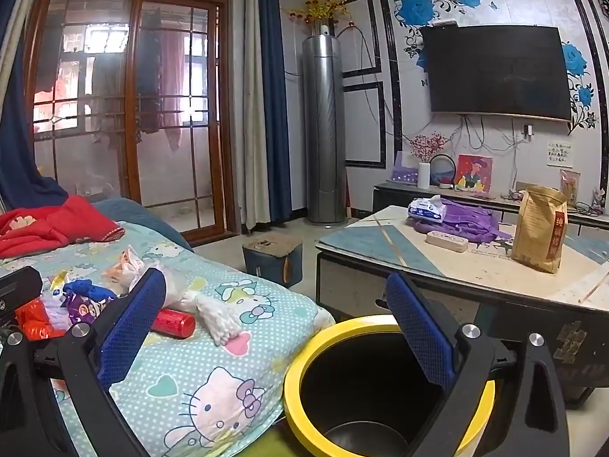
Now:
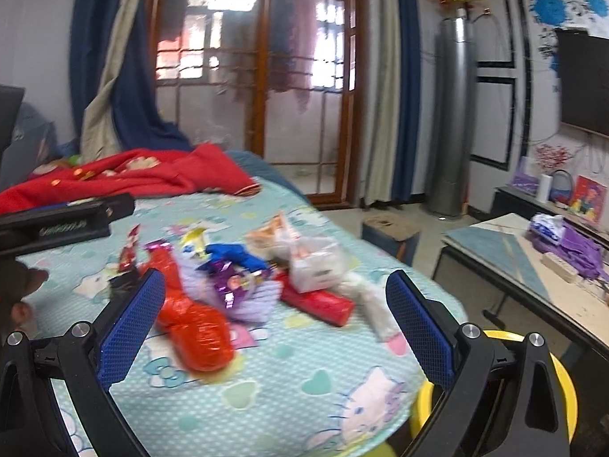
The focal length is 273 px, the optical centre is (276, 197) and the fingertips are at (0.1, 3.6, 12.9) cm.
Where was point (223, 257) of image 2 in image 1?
[71, 290]
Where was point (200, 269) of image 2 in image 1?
[63, 306]
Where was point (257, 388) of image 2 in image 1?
[115, 396]
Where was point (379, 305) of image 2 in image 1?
[210, 314]
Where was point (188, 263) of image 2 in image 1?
[56, 303]
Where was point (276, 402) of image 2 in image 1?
[130, 405]
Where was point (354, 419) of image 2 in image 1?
[205, 416]
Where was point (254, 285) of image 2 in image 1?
[99, 311]
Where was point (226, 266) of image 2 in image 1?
[73, 298]
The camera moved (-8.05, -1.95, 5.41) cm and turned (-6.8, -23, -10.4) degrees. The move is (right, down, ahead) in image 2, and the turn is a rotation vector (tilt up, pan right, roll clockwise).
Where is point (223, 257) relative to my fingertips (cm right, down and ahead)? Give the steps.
Match in image 1: (71, 290)
Lens distortion: too large to triangulate
Depth ~ 26.7 cm
Right of the camera ~ -5.3 cm
Down from the camera ~ 6.0 cm
Offset = (right, down, depth) - fingertips = (-5.3, 6.0, 26.7) - (0.1, 3.6, 12.9) = (-5.4, 2.4, 13.8) cm
Between the fingers? no
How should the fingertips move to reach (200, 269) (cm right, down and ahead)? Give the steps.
Match in image 1: (63, 306)
Lens distortion: too large to triangulate
Depth ~ 29.2 cm
Right of the camera ~ -8.6 cm
Down from the camera ~ 8.1 cm
Offset = (right, down, depth) - fingertips = (-8.6, 8.1, 29.2) - (0.1, 3.6, 12.9) = (-8.7, 4.5, 16.3) cm
Between the fingers? no
